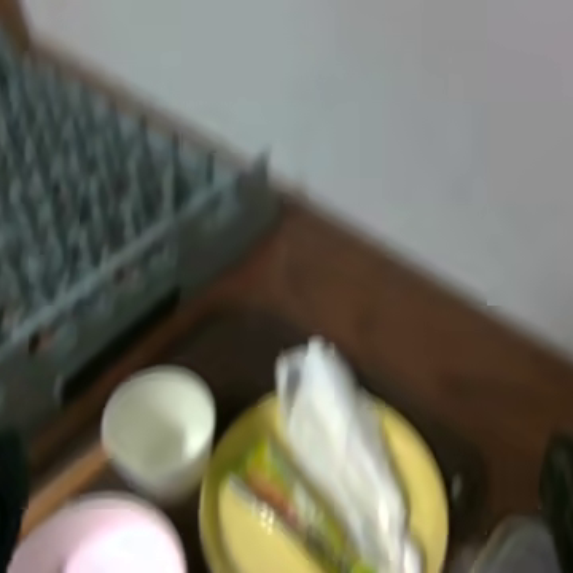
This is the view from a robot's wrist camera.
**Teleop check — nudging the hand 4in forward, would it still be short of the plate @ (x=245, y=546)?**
Yes.

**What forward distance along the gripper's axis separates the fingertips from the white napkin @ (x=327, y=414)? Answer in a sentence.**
In the pointing direction, the distance still to close between the jaws and the white napkin @ (x=327, y=414) is 27.1cm.

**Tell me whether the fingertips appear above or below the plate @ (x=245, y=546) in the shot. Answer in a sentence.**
In the shot, the fingertips are above the plate @ (x=245, y=546).

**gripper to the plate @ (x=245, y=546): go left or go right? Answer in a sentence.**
To bring the tool in line with the plate @ (x=245, y=546), nudge it left.

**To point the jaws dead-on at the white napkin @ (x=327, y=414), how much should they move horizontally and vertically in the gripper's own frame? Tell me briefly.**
The gripper should go 3.8cm to the right and 20.3cm down.

